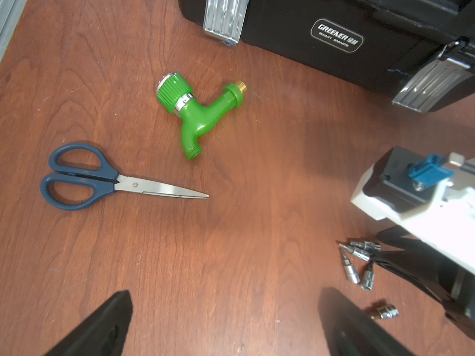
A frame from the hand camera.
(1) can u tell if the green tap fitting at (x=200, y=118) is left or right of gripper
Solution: left
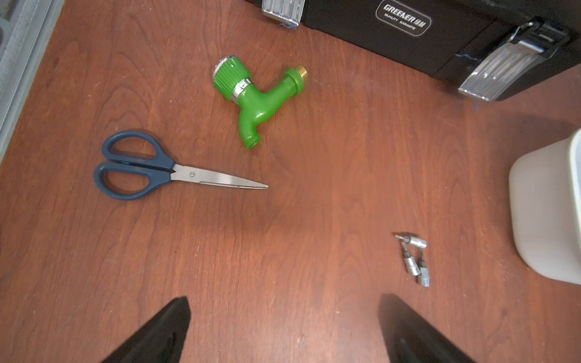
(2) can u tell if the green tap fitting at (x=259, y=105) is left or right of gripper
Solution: left
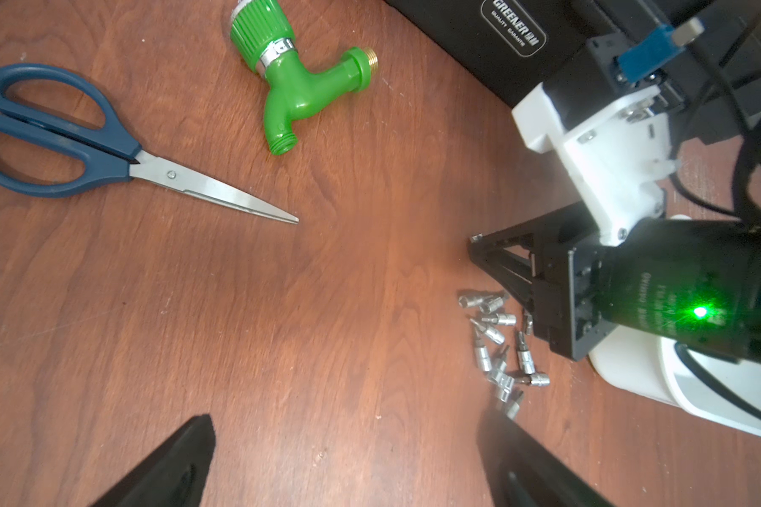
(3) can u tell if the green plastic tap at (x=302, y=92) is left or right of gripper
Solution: left
